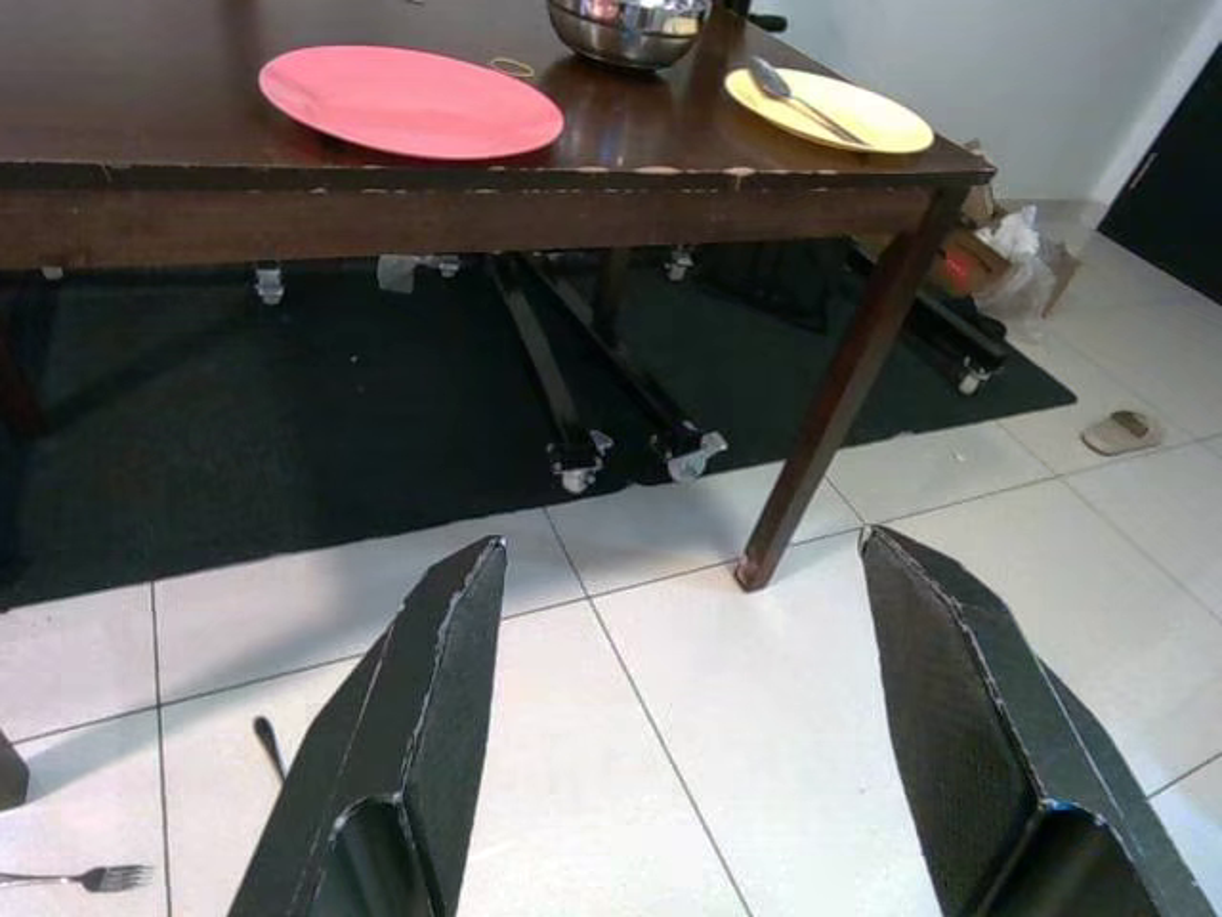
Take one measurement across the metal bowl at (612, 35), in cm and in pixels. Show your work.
Physical span ~ 12.7 cm
Edge pixels: (558, 35), (697, 35)
Span in the image = 697 - 558 = 139 px
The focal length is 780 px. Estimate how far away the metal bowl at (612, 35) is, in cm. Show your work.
Depth = focal length * physical span / span in the image = 780 * 12.7 / 139 = 71.3 cm
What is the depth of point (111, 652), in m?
0.858
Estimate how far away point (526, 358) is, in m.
1.222
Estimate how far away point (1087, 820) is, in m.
0.066
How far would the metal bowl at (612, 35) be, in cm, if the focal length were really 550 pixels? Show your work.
Depth = focal length * physical span / span in the image = 550 * 12.7 / 139 = 50.3 cm
